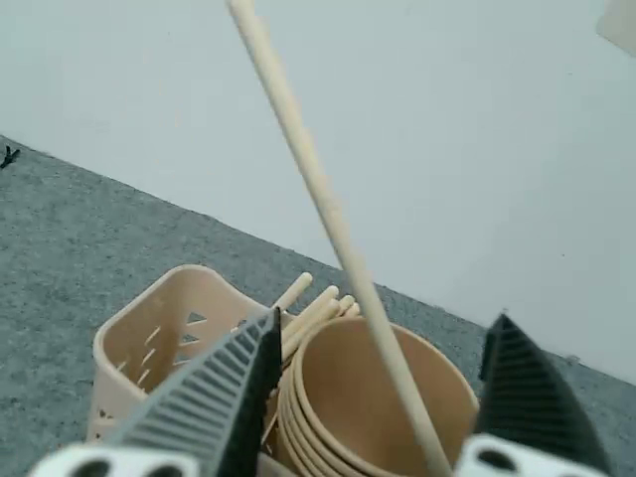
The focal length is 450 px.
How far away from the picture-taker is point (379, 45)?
0.47 m

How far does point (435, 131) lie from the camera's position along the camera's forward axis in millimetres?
509

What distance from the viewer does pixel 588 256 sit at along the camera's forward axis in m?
0.56

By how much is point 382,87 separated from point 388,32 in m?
0.06

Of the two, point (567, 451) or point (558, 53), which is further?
point (558, 53)

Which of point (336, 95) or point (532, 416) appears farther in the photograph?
point (336, 95)

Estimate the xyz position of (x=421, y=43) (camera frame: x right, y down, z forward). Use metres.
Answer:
(0.115, -0.198, 0.467)

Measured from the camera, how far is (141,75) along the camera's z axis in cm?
48.8

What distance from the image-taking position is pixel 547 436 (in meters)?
0.07

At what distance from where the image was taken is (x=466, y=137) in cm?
50.8

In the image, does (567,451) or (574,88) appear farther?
(574,88)

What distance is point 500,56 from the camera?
0.46 metres

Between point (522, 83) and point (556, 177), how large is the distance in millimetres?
117

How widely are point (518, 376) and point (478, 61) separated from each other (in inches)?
17.93

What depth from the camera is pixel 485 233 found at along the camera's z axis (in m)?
0.56

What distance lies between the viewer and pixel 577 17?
0.44 meters

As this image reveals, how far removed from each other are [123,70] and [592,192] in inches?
21.24

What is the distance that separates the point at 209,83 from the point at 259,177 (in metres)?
0.12

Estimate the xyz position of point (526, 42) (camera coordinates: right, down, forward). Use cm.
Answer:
(21.7, -19.4, 45.4)

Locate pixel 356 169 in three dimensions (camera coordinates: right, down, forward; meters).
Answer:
(0.056, -0.080, 0.542)

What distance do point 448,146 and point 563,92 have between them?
124mm
